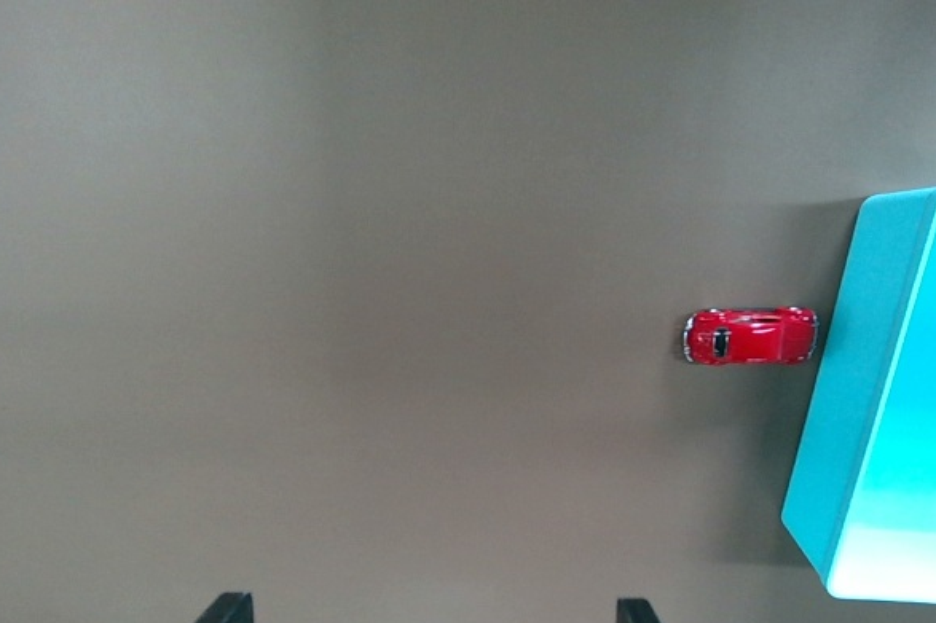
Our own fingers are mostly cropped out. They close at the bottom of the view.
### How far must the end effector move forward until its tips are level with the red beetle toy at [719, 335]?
Around 35.2 centimeters

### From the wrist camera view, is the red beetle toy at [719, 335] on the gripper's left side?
No

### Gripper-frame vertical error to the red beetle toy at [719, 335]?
6.0 centimeters up

